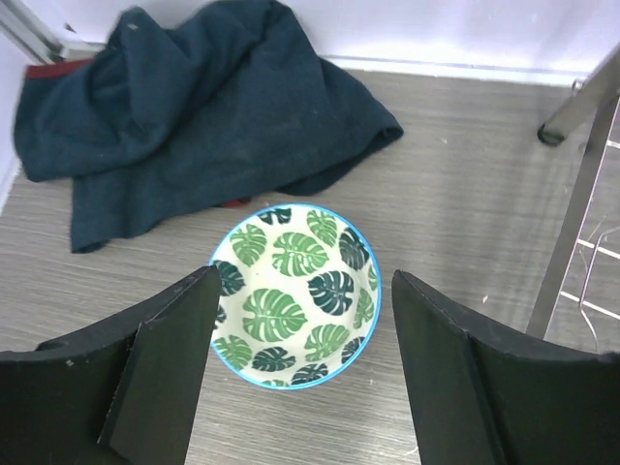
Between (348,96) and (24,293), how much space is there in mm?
348

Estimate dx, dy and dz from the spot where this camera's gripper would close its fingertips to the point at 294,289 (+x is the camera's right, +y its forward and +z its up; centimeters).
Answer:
(-0.9, 13.7, -2.5)

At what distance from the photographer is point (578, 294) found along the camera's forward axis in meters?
0.297

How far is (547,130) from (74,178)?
441 mm

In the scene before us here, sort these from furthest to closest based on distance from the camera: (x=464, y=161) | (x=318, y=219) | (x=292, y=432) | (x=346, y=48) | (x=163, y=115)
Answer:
(x=346, y=48) > (x=464, y=161) > (x=163, y=115) > (x=292, y=432) > (x=318, y=219)

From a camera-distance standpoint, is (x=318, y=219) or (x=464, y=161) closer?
(x=318, y=219)

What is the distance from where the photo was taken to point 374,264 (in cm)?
23.9

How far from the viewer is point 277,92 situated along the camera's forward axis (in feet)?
1.086

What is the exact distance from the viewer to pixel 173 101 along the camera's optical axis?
1.026 ft

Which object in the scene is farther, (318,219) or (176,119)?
(176,119)

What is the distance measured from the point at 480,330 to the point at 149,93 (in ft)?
1.021

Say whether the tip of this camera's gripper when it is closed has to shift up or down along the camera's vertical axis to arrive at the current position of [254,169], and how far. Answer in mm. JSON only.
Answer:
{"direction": "up", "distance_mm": 72}

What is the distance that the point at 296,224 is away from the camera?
10.96 inches

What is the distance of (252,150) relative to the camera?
323mm

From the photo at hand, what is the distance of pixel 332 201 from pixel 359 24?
0.172 m

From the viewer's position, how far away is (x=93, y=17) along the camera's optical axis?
1.324 ft

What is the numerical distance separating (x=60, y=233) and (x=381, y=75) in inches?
13.78

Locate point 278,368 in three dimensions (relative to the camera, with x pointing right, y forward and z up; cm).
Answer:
(-2.0, 24.3, -8.7)

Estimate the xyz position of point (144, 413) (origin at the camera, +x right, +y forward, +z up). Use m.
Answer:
(-0.037, 0.083, -0.040)

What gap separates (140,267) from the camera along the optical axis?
0.344 metres

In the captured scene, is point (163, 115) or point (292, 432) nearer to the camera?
point (292, 432)

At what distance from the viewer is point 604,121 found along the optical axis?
0.872 ft

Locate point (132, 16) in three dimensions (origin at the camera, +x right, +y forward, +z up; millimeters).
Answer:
(-142, 298, 173)

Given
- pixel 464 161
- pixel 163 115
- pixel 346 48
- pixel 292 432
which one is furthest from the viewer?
pixel 346 48

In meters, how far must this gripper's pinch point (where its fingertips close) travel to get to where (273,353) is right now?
0.130

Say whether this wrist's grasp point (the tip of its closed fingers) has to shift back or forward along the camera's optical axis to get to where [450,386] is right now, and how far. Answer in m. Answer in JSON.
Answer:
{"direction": "back", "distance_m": 0.060}

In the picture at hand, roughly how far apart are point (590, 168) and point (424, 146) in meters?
0.130
